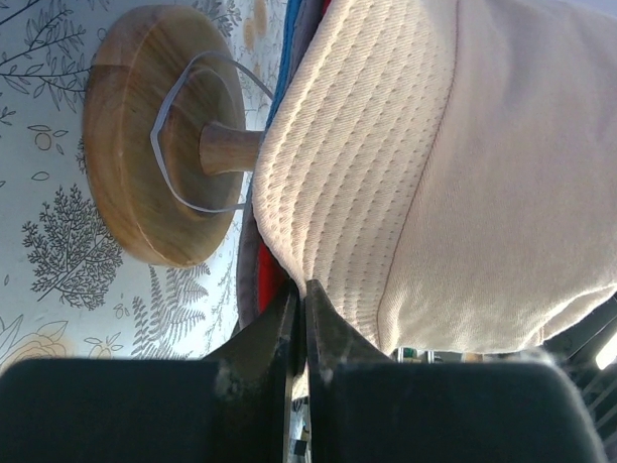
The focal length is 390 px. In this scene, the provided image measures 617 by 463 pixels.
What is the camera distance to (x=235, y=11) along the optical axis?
326 millimetres

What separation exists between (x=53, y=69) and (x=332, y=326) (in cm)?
15.6

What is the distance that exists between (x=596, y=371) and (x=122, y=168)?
4.132 metres

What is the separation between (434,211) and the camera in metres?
0.173

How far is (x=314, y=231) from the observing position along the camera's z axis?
0.487ft

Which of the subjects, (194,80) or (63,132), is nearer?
(63,132)

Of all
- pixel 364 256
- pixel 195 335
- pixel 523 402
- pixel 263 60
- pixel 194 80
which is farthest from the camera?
pixel 263 60

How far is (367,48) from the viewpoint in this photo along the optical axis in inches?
5.40

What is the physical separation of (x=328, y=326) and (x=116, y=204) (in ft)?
0.473

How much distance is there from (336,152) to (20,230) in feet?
0.413

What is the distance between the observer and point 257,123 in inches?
15.99

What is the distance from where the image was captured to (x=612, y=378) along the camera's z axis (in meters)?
3.118

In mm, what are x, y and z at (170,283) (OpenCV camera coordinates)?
(-94, 36, 268)

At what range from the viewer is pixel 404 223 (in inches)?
6.75

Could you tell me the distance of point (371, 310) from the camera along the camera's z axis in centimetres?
17.4

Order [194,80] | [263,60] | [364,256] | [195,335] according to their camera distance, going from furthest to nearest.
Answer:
[263,60] → [195,335] → [194,80] → [364,256]

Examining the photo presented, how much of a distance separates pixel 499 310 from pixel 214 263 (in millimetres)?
229

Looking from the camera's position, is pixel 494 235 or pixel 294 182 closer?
pixel 294 182

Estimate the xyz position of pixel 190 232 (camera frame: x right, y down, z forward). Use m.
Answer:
(-0.072, 0.001, 0.238)

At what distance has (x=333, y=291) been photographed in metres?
0.162

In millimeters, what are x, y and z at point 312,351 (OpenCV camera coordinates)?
(1, 25, 83)

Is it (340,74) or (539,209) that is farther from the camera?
(539,209)

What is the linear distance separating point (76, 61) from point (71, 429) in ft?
0.610
